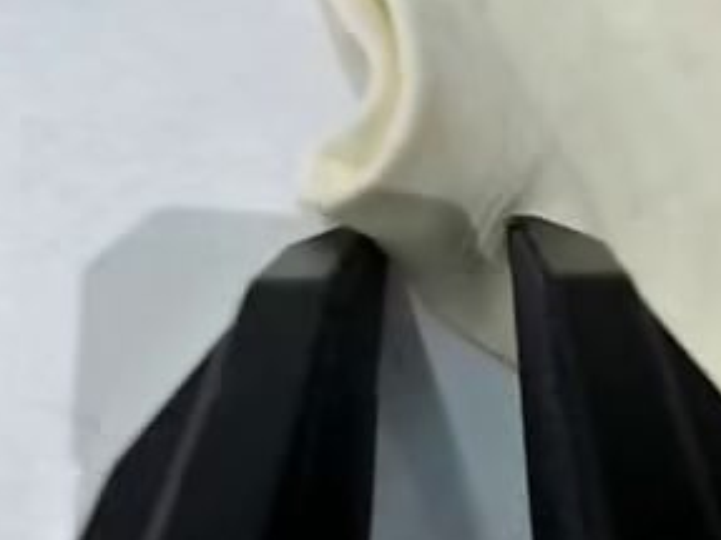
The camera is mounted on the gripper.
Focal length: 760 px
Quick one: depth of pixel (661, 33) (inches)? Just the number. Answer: 4.5
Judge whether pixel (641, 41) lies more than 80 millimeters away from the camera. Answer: Yes
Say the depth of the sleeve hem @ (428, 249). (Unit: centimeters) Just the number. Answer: 9.5
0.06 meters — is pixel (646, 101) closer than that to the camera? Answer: No
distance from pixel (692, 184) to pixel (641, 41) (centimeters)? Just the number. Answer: 2.5
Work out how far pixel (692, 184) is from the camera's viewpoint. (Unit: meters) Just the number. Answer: 0.116
